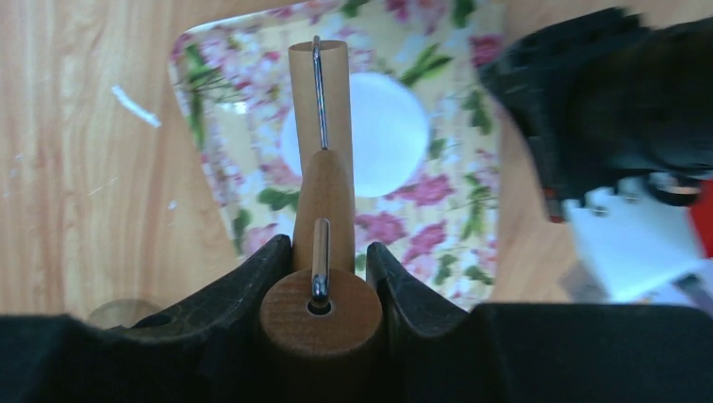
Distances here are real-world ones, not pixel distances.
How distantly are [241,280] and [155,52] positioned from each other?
0.629ft

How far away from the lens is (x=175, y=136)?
0.261 metres

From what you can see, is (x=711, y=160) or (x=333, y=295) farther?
(x=711, y=160)

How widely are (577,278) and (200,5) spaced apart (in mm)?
270

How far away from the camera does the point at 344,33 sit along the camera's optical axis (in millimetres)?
258

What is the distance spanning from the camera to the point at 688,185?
20.5 cm

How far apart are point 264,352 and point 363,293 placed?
0.027 metres

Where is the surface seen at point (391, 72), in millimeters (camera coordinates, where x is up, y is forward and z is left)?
(89, 279, -24)

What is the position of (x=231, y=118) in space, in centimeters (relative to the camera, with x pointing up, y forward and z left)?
(5.5, 26.3, 8.3)

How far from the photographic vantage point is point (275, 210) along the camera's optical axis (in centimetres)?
30.4

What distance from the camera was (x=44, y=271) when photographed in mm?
278

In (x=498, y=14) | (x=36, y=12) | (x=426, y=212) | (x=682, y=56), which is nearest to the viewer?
(x=682, y=56)

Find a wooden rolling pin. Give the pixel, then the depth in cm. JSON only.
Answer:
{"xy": [323, 96], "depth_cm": 18.1}

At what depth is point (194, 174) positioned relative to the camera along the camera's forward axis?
277 mm

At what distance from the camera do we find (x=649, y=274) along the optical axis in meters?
0.208

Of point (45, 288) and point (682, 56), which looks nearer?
point (682, 56)

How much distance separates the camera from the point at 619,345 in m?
0.039

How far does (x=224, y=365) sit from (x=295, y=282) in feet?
0.102
